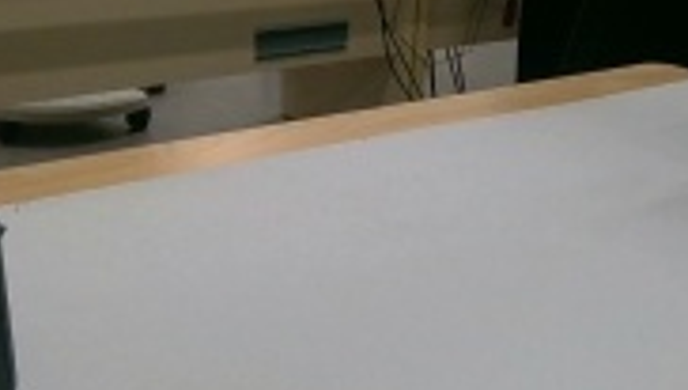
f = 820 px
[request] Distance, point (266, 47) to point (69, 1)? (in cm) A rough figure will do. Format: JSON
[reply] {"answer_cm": 39}
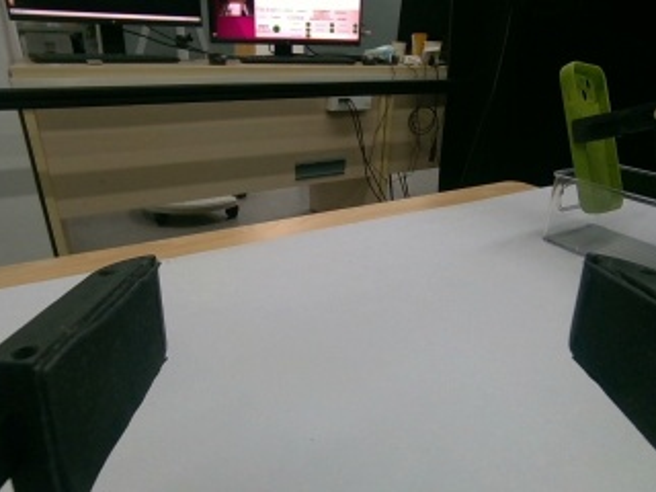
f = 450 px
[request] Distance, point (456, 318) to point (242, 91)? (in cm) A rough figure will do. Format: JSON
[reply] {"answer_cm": 92}
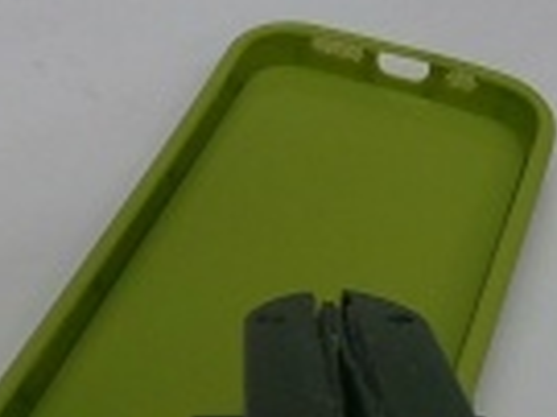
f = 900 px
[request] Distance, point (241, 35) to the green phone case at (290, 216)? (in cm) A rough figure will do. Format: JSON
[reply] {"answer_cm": 7}
